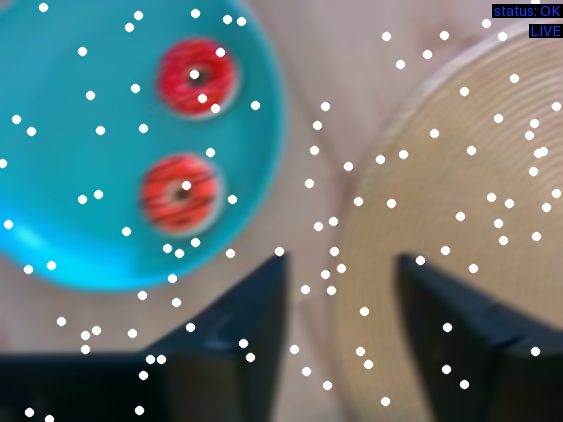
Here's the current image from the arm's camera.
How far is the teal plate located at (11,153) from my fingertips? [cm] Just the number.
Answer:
25
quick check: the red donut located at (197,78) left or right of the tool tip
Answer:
left
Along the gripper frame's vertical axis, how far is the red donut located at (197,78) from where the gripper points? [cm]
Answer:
up by 5
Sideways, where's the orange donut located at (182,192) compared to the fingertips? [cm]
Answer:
left by 9
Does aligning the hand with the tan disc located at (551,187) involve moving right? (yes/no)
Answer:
yes
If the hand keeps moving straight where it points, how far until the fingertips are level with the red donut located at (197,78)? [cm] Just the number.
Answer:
16
